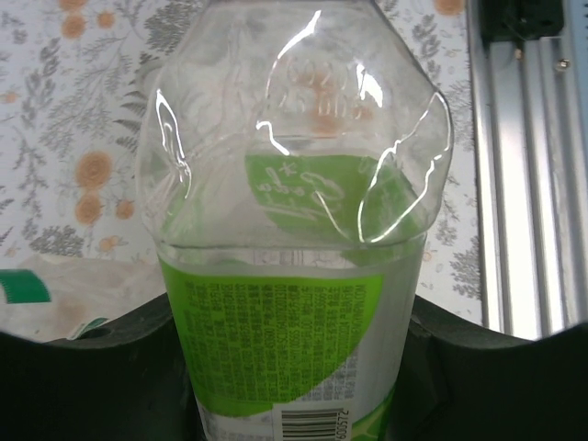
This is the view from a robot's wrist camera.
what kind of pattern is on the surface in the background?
a floral, leafy print
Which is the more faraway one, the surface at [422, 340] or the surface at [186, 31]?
surface at [186, 31]
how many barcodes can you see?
just one
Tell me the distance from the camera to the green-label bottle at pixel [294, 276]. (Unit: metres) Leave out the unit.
0.060
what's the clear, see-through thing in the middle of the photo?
it's a plastic bottle.
